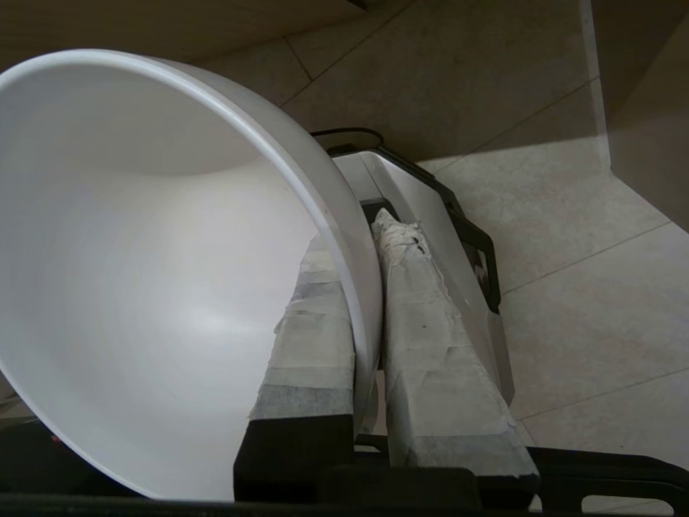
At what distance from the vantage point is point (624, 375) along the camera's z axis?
44.52 inches

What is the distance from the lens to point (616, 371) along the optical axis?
3.714 feet

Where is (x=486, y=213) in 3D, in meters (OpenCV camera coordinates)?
(0.326, -0.103, 1.084)

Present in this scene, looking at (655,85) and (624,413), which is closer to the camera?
(655,85)

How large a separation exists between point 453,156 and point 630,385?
696mm

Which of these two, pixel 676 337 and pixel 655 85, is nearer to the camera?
pixel 655 85

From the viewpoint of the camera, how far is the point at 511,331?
1167 mm

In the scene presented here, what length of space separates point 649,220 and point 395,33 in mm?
669

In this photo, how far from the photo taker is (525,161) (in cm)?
102.2

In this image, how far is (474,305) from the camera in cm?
88.1

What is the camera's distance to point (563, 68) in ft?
3.083

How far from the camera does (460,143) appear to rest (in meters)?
1.046

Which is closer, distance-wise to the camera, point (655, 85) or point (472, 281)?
point (655, 85)

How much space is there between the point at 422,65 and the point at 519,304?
600 mm

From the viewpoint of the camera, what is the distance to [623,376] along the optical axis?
113.2 centimetres

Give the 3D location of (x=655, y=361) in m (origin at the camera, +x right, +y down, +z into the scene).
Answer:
(0.723, 0.240, 1.098)

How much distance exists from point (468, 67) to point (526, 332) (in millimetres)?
636

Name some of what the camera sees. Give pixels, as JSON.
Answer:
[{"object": "dish", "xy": [137, 273]}]
